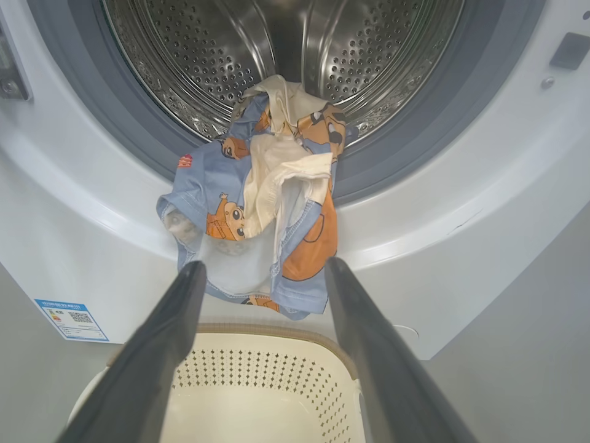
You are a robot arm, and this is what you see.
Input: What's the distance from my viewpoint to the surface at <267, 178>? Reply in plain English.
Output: The distance from the camera to the surface at <267, 178> comes out to 22.9 cm.
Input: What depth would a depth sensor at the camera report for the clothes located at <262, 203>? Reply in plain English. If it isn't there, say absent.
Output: The clothes located at <262, 203> sit 23.6 cm from the camera.
